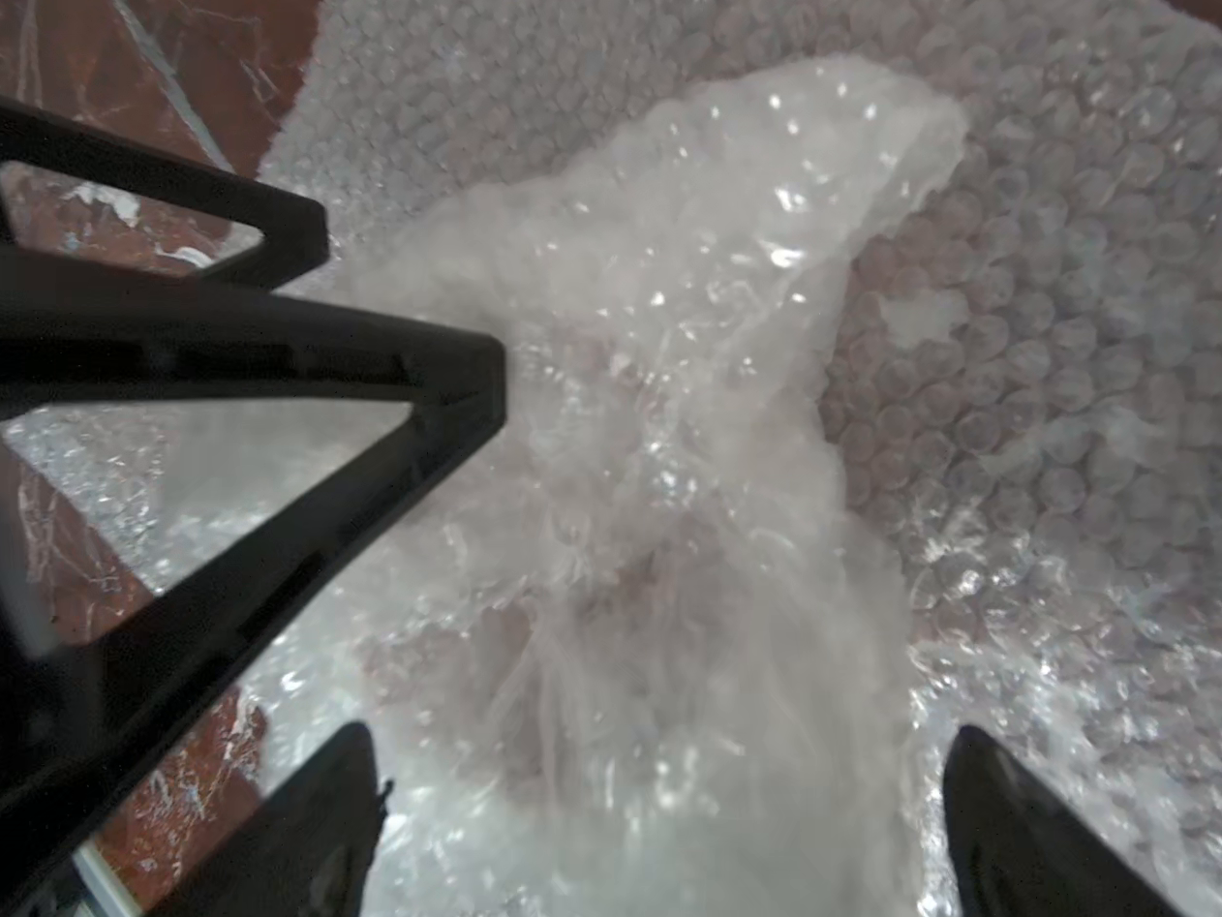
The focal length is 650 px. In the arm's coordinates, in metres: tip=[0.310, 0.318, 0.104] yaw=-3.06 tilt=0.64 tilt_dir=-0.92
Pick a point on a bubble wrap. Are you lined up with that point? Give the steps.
Bubble wrap: pixel (1208, 410)
Spot straight below the gripper: (782, 600)
Offset right in the picture ≈ 0.097 m
Offset up in the picture ≈ 0.049 m
Picture right, in the arm's axes = (cos(yaw), sin(yaw)) = (cos(-3.06), sin(-3.06)) = (-0.997, -0.082)
Picture up, in the arm's axes = (-sin(yaw), cos(yaw)) = (0.082, -0.997)
Move = offset right × picture right + offset up × picture up = 0.097 × (-0.997, -0.082) + 0.049 × (0.082, -0.997) = (-0.093, -0.057) m
Goal = tip + move = (0.310, 0.318) + (-0.093, -0.057) = (0.217, 0.261) m
Distance to move = √((-0.093)² + (-0.057)²) = 0.109 m
Lined up (within 0.02 m)? 0.109 ≥ 0.02, so no
